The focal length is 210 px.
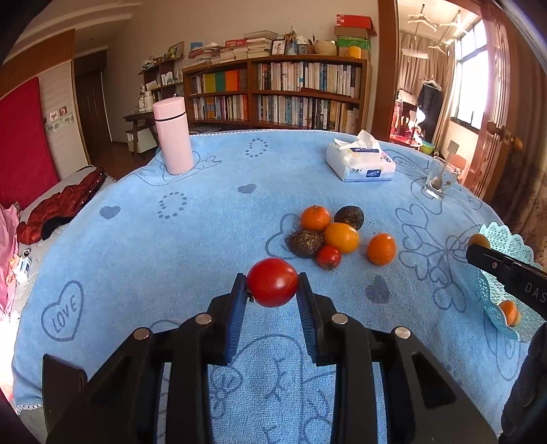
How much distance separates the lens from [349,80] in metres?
0.99

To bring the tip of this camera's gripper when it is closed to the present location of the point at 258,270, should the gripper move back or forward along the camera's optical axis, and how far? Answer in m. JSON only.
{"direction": "back", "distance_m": 0.020}

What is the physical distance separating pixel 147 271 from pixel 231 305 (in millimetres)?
179

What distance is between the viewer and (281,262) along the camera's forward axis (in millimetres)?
115

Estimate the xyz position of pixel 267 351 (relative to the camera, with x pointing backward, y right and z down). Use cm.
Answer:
(-16.0, -0.4, 11.0)

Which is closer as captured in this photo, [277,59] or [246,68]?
[277,59]

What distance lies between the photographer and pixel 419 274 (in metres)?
0.21

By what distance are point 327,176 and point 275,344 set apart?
0.31 m

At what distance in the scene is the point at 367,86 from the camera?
949 mm

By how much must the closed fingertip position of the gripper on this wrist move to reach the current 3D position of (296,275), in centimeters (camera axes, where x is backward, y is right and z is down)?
(1.5, 1.5, -0.6)

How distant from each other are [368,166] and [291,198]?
0.17 metres

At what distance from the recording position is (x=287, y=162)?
1.381 ft

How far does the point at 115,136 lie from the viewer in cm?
341.9

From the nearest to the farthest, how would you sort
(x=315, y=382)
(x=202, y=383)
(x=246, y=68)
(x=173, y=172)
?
(x=202, y=383) → (x=315, y=382) → (x=173, y=172) → (x=246, y=68)

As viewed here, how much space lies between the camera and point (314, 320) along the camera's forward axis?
0.07 metres

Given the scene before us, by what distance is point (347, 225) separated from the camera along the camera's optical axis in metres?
0.24

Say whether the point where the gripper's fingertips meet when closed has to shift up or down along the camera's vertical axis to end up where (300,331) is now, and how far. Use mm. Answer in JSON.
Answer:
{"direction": "down", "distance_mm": 64}

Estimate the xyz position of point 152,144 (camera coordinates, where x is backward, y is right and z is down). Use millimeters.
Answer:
(-2562, -1727, -1171)

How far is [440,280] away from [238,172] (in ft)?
1.25

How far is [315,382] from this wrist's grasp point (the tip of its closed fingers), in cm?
10.4

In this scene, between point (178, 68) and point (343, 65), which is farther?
point (178, 68)

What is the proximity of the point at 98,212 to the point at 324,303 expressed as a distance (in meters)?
0.32

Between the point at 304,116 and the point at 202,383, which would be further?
the point at 304,116

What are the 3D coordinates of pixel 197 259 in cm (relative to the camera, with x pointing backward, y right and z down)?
(-23.4, -8.7, 4.0)

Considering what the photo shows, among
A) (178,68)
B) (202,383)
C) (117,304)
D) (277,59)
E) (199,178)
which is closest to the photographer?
(202,383)

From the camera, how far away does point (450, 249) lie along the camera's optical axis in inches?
9.45

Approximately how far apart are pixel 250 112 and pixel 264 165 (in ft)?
4.25
